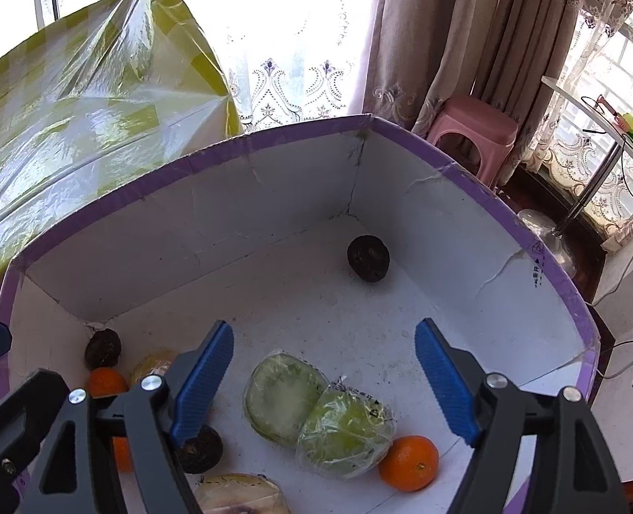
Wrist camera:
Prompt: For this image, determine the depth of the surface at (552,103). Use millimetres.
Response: Approximately 818 mm

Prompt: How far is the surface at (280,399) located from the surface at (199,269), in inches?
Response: Approximately 5.2 in

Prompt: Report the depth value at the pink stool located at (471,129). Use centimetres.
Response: Approximately 76.4 cm

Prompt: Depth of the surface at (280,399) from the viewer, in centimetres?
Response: Approximately 15.4 cm

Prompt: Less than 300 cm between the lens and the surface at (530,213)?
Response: Yes

